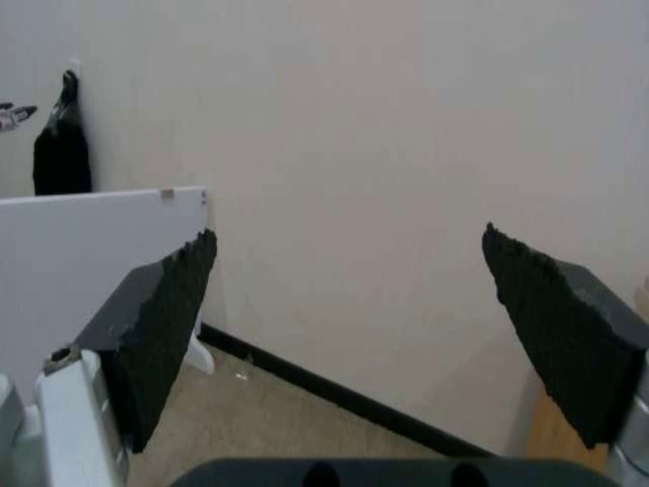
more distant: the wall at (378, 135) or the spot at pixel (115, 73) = spot at pixel (115, 73)
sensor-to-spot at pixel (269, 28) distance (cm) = 84.5
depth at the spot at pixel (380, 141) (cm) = 79.1
